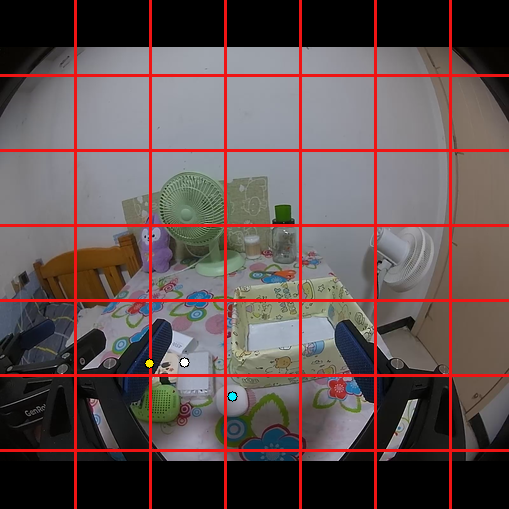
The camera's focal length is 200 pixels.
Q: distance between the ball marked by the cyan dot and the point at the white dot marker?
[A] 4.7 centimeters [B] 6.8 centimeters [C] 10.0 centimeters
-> C
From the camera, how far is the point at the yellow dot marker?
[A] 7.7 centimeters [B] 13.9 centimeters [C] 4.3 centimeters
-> A
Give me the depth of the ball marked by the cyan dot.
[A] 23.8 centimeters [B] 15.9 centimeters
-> A
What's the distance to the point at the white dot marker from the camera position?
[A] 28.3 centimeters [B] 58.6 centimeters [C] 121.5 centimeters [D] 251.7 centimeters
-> A
